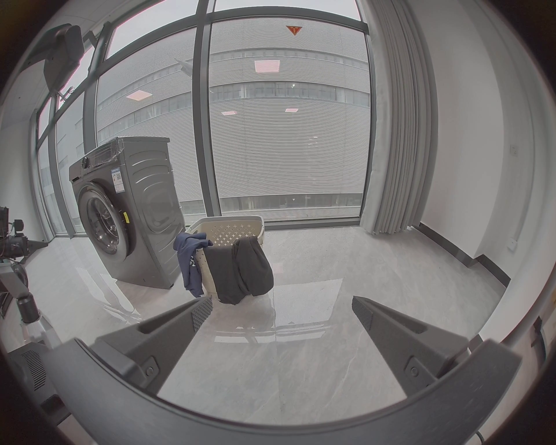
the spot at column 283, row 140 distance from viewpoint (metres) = 1.2
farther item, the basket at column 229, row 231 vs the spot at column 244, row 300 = basket at column 229, row 231
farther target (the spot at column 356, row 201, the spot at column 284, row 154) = spot at column 356, row 201
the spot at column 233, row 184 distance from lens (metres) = 1.3
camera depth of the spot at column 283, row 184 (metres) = 1.3
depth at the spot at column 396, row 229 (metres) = 1.2
